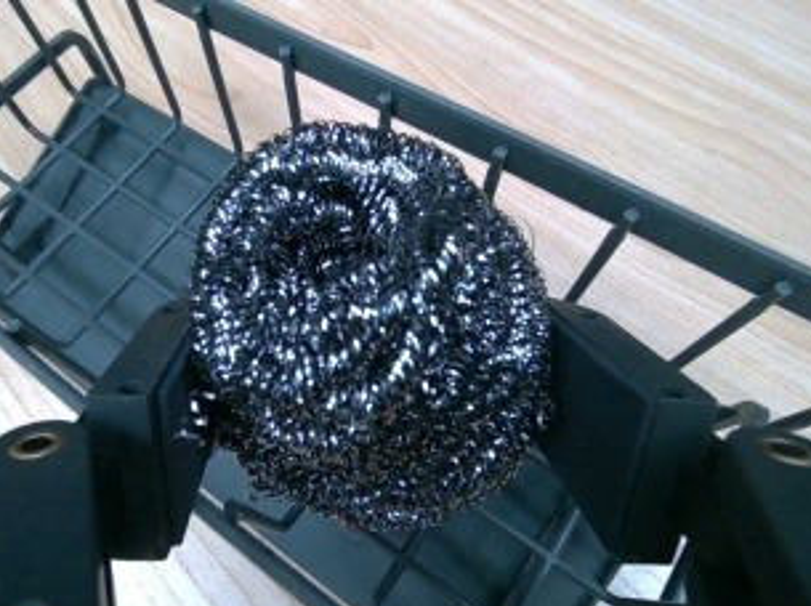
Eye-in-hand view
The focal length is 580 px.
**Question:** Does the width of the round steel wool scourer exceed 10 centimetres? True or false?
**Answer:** false

